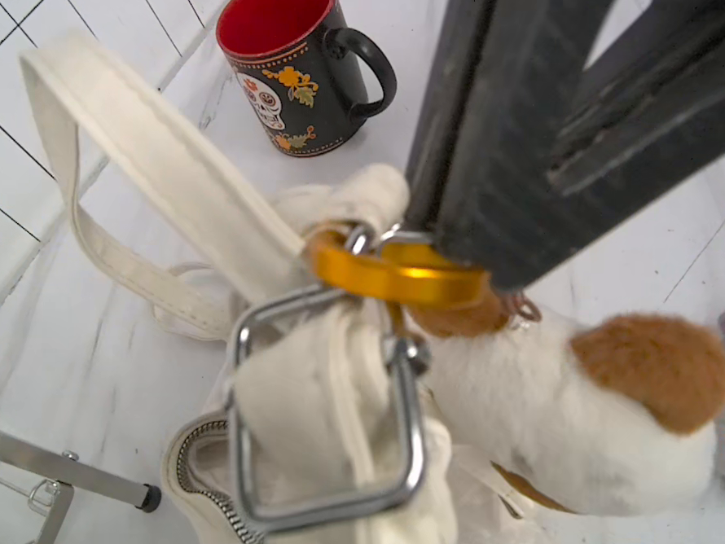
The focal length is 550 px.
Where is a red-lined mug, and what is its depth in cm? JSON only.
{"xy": [272, 16], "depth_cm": 47.5}
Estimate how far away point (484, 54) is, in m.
0.063
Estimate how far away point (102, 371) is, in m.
0.428
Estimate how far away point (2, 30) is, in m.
0.488
